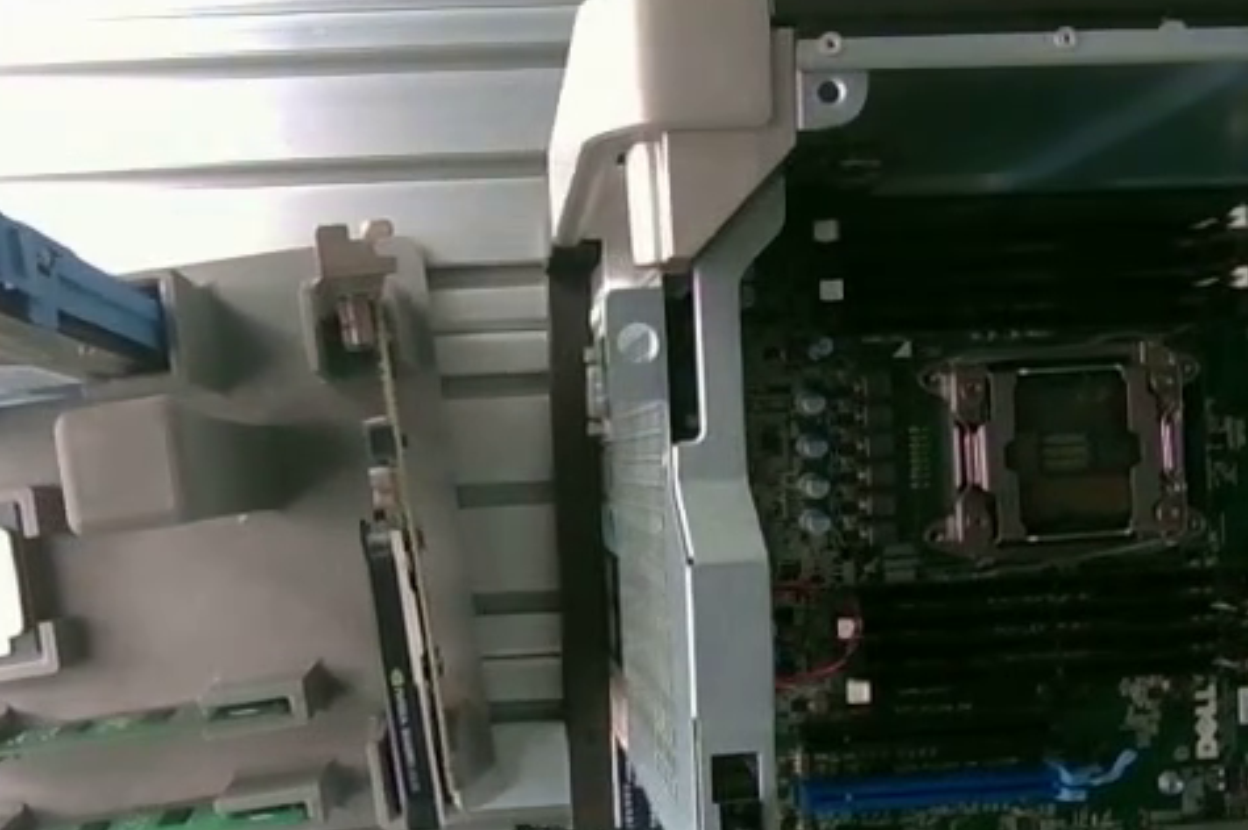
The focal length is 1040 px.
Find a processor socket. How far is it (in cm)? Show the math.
Position in the image: (1068, 434)
Edge pixels: (953, 458), (1181, 438)
Apparent size = √((1181 − 953)² + (458 − 438)²) = 229 px
Actual size ≈ 8.3 cm
Distance from the camera = focal length × actual size / apparent size = 1040 × 8.3 / 229 = 37.7 cm
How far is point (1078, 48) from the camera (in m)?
0.214
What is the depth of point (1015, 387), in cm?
35.9
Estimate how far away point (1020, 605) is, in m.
0.363
